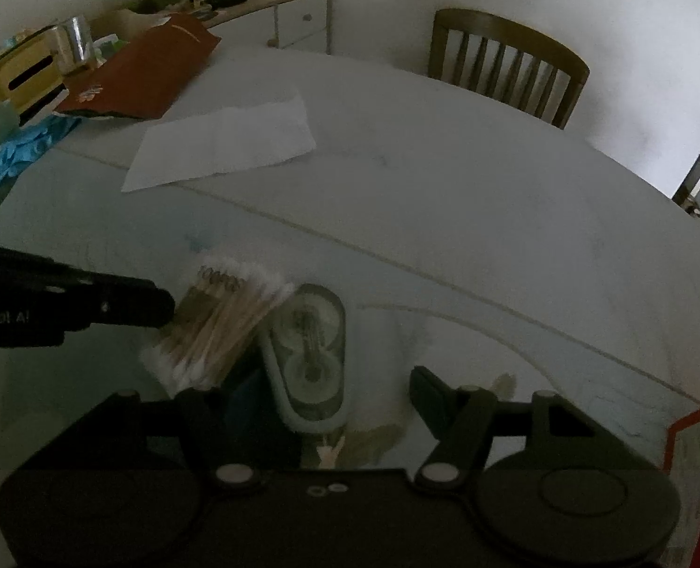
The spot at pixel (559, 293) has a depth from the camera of 8.0 inches.
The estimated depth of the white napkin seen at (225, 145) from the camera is 10.7 inches.
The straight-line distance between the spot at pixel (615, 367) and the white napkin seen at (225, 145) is 13.6 inches.
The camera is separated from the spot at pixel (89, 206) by 9.1 inches.
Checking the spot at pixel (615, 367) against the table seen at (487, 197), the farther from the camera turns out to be the table seen at (487, 197).
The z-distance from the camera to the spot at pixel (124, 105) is 11.7 inches.
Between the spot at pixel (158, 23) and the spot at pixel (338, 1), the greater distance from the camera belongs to the spot at pixel (338, 1).
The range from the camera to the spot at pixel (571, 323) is 7.5 inches.
